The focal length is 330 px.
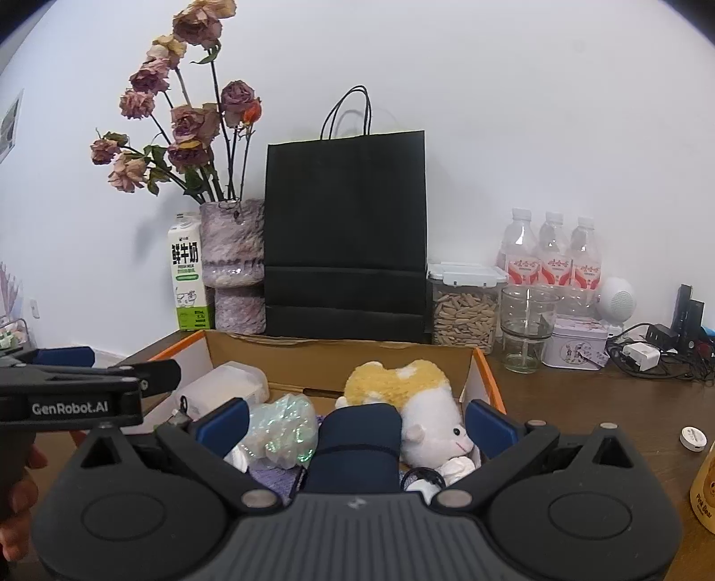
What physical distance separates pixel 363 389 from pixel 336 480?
4.58 inches

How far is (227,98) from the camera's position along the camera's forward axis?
0.372m

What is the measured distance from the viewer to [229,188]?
0.488 metres

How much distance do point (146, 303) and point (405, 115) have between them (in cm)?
76.7

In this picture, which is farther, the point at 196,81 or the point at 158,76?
the point at 196,81

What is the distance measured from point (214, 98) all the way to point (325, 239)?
0.458 meters

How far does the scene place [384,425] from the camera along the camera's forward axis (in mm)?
263

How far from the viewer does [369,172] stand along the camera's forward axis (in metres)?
0.441

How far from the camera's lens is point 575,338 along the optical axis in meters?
0.417

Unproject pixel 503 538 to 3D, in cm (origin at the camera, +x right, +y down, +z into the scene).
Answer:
(2.4, 3.5, 4.2)

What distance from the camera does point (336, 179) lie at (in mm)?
459

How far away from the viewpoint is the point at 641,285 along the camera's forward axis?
0.477 meters

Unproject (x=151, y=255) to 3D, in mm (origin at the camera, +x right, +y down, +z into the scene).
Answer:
(-526, -169, 713)

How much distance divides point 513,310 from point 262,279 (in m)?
0.411

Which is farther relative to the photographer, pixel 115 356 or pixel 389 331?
pixel 115 356

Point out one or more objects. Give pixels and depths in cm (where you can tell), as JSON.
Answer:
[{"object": "seed jar", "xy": [464, 308], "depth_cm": 47.0}, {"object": "yellow-and-white plush sheep", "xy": [425, 410], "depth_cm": 26.9}, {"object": "iridescent bag", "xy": [281, 429], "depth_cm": 23.4}, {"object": "navy roll", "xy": [357, 439], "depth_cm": 24.3}, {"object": "glass", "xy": [527, 330]}, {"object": "white cap", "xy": [692, 438]}]

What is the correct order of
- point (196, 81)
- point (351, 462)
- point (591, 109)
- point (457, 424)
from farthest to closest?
point (196, 81) → point (591, 109) → point (457, 424) → point (351, 462)

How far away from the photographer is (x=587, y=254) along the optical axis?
0.459m
